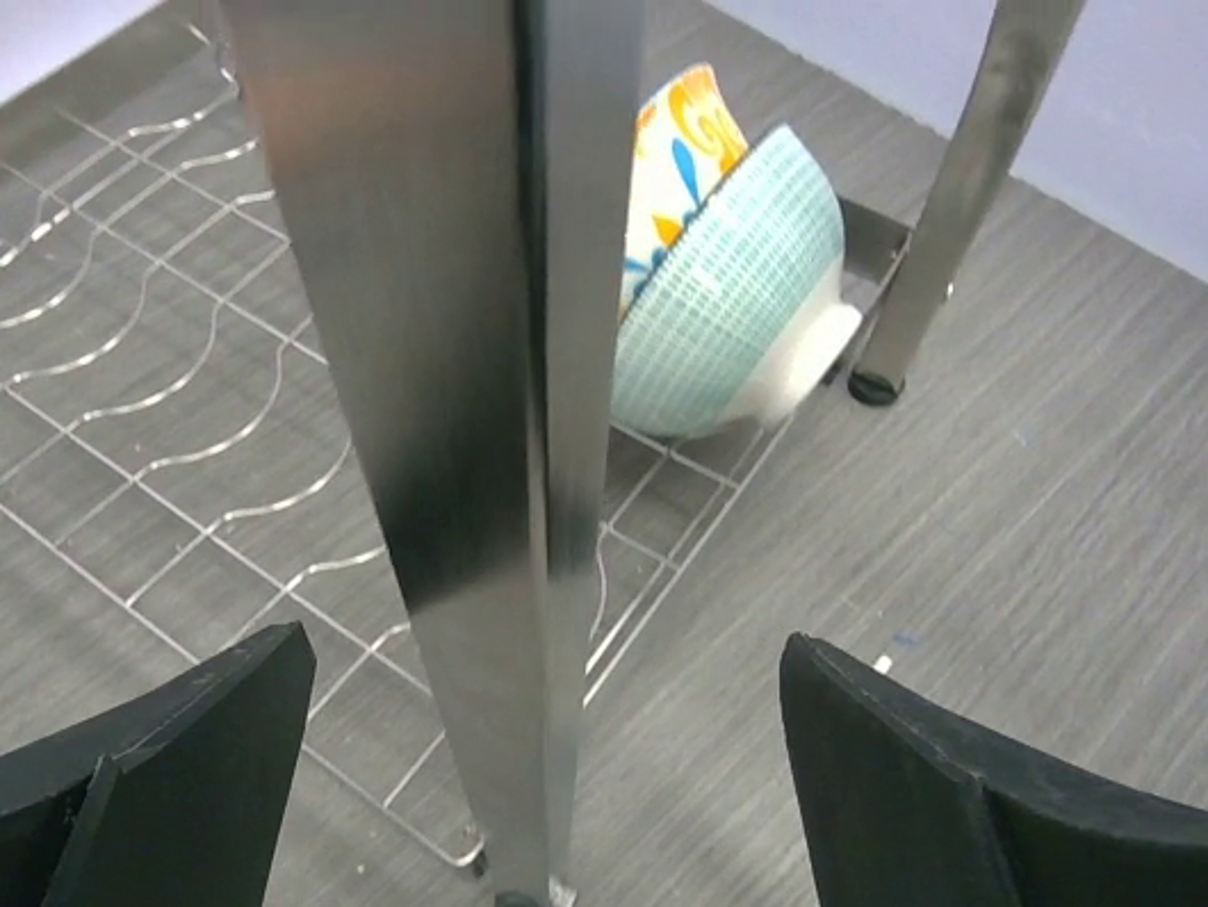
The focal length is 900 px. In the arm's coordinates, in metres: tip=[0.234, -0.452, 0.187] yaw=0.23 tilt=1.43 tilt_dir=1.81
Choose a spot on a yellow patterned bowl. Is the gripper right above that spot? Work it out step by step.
Yellow patterned bowl: pixel (689, 146)
Where the gripper would land: (553, 869)
Offset right in the image ~ 0.040 m
Offset up in the image ~ 0.178 m
Image right, in the arm's axes = (cos(yaw), sin(yaw)) = (cos(0.23), sin(0.23)) = (0.974, 0.228)
Image up, in the arm's axes = (-sin(yaw), cos(yaw)) = (-0.228, 0.974)
Move = offset right * image right + offset up * image up = 0.040 * (0.974, 0.228) + 0.178 * (-0.228, 0.974) = (-0.002, 0.182) m
Goal = tip + move = (0.234, -0.452) + (-0.002, 0.182) = (0.232, -0.270) m
Distance to move = sqrt((-0.002)**2 + 0.182**2) = 0.182 m
Lined up (within 0.02 m)? 0.182 >= 0.02, so no
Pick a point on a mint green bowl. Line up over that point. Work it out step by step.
Mint green bowl: pixel (766, 238)
Where the gripper would land: (553, 869)
Offset right in the image ~ 0.061 m
Offset up in the image ~ 0.149 m
Image right, in the arm's axes = (cos(yaw), sin(yaw)) = (cos(0.23), sin(0.23)) = (0.974, 0.228)
Image up, in the arm's axes = (-sin(yaw), cos(yaw)) = (-0.228, 0.974)
Move = offset right * image right + offset up * image up = 0.061 * (0.974, 0.228) + 0.149 * (-0.228, 0.974) = (0.025, 0.159) m
Goal = tip + move = (0.234, -0.452) + (0.025, 0.159) = (0.259, -0.293) m
Distance to move = sqrt(0.025**2 + 0.159**2) = 0.161 m
Lined up to begin with (within 0.02 m)? 0.161 >= 0.02, so no
